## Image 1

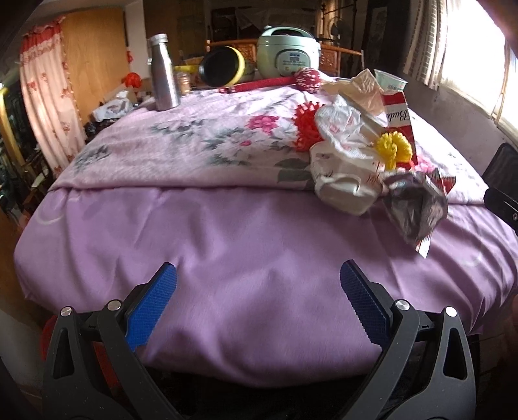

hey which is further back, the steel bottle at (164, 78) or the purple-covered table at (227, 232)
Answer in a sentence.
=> Between the steel bottle at (164, 78) and the purple-covered table at (227, 232), the object deeper in the scene is the steel bottle.
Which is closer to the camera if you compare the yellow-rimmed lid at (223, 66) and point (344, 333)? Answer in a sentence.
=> Comparing the yellow-rimmed lid at (223, 66) with point (344, 333), the nearer to the camera is point (344, 333).
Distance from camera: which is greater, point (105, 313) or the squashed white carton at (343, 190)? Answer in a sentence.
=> In this photo, of point (105, 313) and the squashed white carton at (343, 190), the more distant one is the squashed white carton at (343, 190).
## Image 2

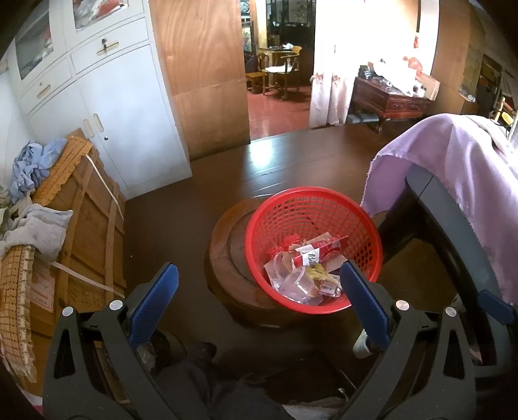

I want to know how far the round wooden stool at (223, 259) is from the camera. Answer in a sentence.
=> The camera sees the round wooden stool at (223, 259) at a depth of 0.447 metres.
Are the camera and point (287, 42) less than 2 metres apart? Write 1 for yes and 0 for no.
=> 0
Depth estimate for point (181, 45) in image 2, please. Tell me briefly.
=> The depth of point (181, 45) in image 2 is 0.855 metres.
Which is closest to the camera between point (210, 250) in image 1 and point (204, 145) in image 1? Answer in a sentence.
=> Of the two, point (210, 250) in image 1 and point (204, 145) in image 1, the one nearest the camera is point (210, 250) in image 1.
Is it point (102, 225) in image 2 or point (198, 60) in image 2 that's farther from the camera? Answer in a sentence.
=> Between point (102, 225) in image 2 and point (198, 60) in image 2, the more distant from the lens is point (198, 60) in image 2.
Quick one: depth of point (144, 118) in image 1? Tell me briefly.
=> Point (144, 118) in image 1 is at a depth of 0.377 metres.
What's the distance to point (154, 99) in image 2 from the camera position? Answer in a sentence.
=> Relative to the camera, point (154, 99) in image 2 sits at a depth of 0.773 metres.
